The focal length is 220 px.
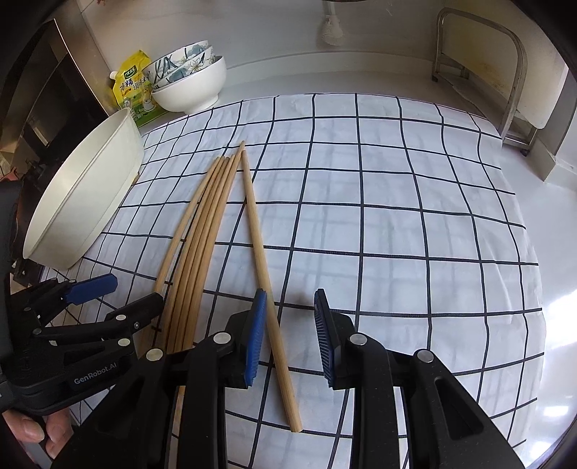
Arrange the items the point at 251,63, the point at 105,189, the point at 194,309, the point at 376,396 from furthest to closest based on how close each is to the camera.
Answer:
the point at 251,63 > the point at 105,189 > the point at 194,309 > the point at 376,396

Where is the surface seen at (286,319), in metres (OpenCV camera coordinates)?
(-0.002, 0.045, 0.132)

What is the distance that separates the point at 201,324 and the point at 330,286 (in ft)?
0.30

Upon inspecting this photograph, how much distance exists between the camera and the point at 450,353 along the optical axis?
98 mm

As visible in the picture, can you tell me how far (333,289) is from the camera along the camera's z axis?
135mm

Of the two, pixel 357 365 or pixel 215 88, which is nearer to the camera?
pixel 357 365

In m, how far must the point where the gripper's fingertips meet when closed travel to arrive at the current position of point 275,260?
0.04

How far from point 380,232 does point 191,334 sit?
149 mm

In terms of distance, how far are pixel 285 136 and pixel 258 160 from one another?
0.137ft

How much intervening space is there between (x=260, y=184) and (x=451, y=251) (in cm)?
16.3

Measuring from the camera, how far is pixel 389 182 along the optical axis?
16.5 centimetres

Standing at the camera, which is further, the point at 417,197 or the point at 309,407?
the point at 417,197

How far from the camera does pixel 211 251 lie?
163 millimetres

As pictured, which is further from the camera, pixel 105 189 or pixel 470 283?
pixel 105 189

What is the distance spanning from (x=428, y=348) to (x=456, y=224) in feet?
0.31

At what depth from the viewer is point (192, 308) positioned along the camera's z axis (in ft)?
0.46

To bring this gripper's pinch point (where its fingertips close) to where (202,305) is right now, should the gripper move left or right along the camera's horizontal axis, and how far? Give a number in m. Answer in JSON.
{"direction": "left", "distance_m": 0.063}

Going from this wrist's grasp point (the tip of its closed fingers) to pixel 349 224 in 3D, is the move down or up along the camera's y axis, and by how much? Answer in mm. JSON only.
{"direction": "up", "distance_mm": 52}

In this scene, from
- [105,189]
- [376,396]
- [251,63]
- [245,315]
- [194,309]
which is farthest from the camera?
[251,63]

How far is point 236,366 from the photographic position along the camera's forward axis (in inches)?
2.71

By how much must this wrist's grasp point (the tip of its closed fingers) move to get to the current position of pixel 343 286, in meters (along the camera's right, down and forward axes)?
(0.033, -0.011, 0.006)

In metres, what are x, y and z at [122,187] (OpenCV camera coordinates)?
(-0.210, -0.073, 0.211)

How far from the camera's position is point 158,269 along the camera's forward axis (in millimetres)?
165

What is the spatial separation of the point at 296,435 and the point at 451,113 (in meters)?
0.32

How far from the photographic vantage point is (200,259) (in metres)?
0.16

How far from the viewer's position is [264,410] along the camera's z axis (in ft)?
0.35

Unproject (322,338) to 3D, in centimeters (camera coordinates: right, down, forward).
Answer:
(1.4, 4.0, 9.0)
